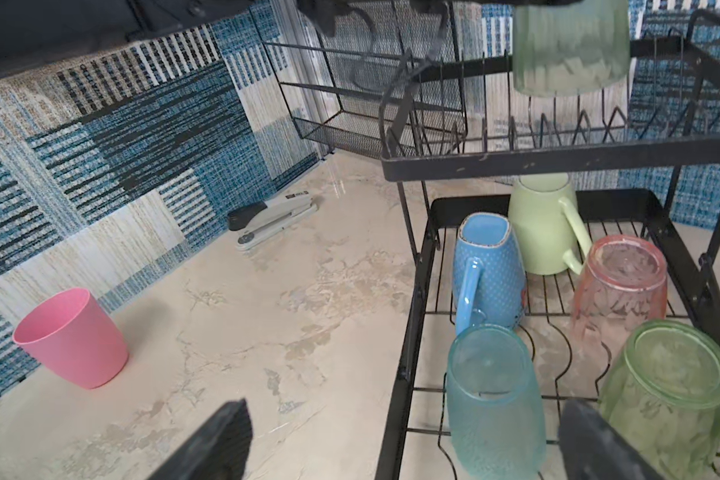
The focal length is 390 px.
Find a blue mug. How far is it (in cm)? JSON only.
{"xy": [490, 266], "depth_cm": 38.1}
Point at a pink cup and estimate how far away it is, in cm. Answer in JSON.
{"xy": [70, 338], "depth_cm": 45.1}
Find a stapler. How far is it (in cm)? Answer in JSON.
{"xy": [270, 219], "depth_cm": 67.9}
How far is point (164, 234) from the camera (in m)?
0.717
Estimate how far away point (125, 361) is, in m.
0.516
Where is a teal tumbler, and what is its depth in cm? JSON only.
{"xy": [493, 415], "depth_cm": 26.1}
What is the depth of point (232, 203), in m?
0.809
